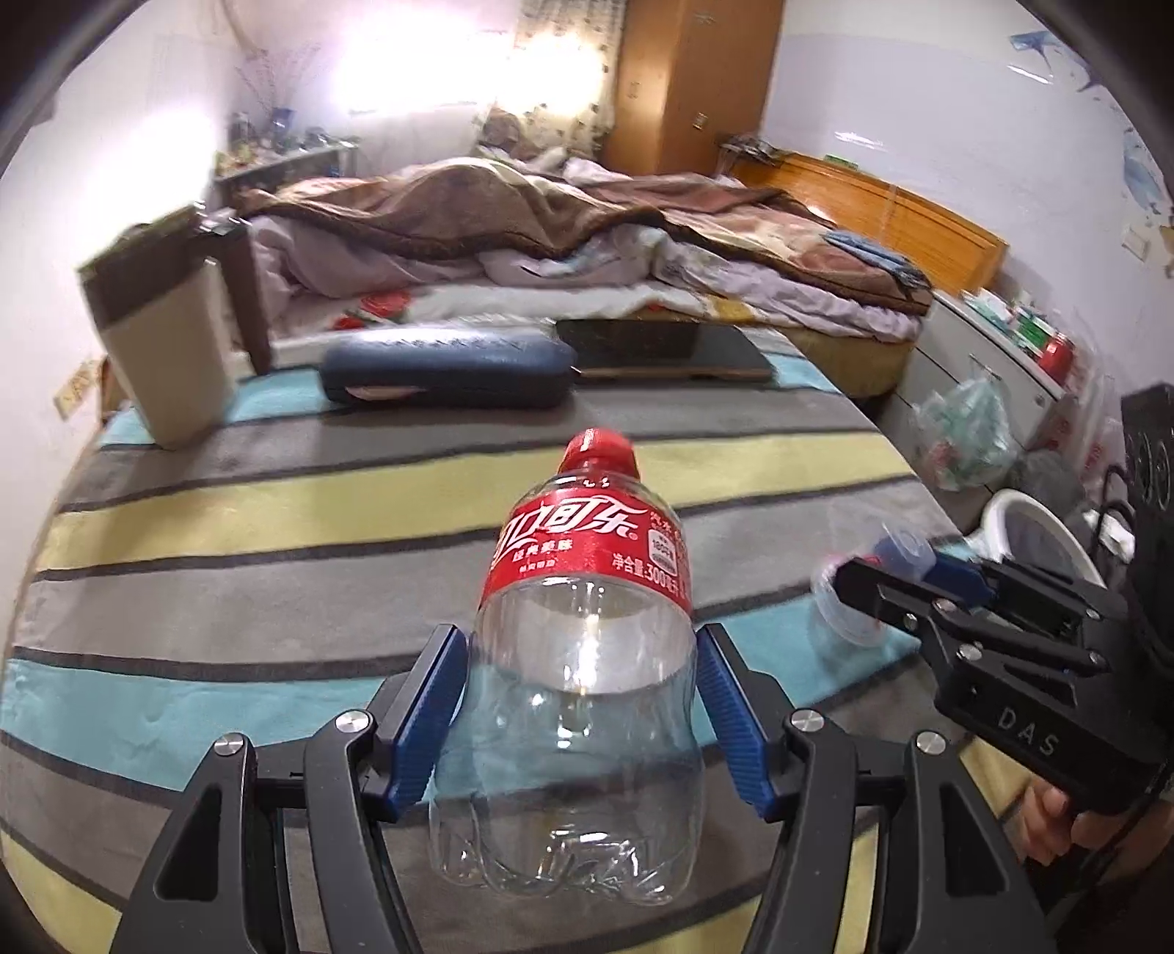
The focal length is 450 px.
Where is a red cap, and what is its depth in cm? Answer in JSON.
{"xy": [596, 448], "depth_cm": 14.8}
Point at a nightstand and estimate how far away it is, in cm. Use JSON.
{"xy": [943, 346], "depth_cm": 72.7}
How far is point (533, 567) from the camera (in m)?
0.105
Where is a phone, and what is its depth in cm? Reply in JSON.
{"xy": [654, 349], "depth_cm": 28.8}
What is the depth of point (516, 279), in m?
0.637
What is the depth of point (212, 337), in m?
0.172
